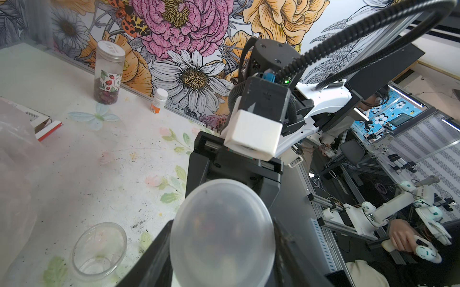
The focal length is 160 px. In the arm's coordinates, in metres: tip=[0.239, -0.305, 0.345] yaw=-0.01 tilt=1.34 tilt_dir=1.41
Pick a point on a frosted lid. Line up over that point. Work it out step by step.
Frosted lid: pixel (221, 228)
Spot straight below the gripper: (225, 230)
Gap right in the image ≈ -0.009 m
Gap up in the image ≈ -0.004 m
Image right, in the arm's axes = (cos(yaw), sin(yaw)) = (cos(-0.01), sin(-0.01)) = (1.000, -0.010)
Image up, in the arm's axes = (-sin(yaw), cos(yaw)) = (0.010, 1.000)
Move = gap right × image right + gap up × image up = -0.009 × (1.000, -0.010) + (-0.004) × (0.010, 1.000) = (-0.009, -0.004) m
New position = tip + move = (0.239, -0.305) + (-0.009, -0.004) = (0.230, -0.309) m
Distance to move = √((-0.009)² + (-0.004)²) = 0.010 m
Lined up before moving (within 0.02 m)? 0.010 < 0.02, so yes
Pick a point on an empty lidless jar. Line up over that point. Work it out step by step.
Empty lidless jar: pixel (99, 250)
Spot straight below the gripper: (225, 230)
Gap right in the image ≈ -0.062 m
Gap up in the image ≈ 0.019 m, ignoring height (the point only appears below the landing spot because of the viewpoint)
Image right, in the arm's axes = (cos(yaw), sin(yaw)) = (cos(-0.01), sin(-0.01)) = (1.000, -0.010)
Image up, in the arm's axes = (-sin(yaw), cos(yaw)) = (0.010, 1.000)
Move = gap right × image right + gap up × image up = -0.062 × (1.000, -0.010) + 0.019 × (0.010, 1.000) = (-0.062, 0.020) m
New position = tip + move = (0.239, -0.305) + (-0.062, 0.020) = (0.177, -0.285) m
Distance to move = √((-0.062)² + 0.020²) = 0.065 m
Lined up before moving (within 0.02 m)? 0.065 ≥ 0.02, so no
